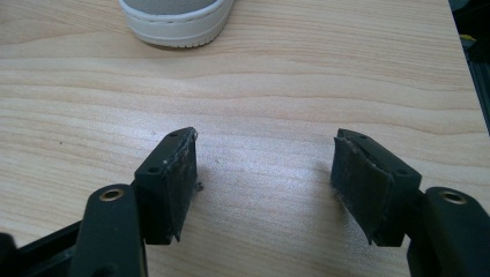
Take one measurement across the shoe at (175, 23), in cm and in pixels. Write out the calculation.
Real size: about 5.1 cm
Opposite edges: (128, 23), (224, 23)
Size in the image = 224 - 128 = 96 px
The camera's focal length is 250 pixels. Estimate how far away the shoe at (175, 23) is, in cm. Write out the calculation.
Distance from the camera = focal length * real size / size in the image = 250 * 5.1 / 96 = 13.3 cm
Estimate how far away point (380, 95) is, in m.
0.13
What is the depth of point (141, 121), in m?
0.12
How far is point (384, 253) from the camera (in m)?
0.09
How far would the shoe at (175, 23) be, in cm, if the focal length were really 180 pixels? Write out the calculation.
Distance from the camera = focal length * real size / size in the image = 180 * 5.1 / 96 = 9.6 cm
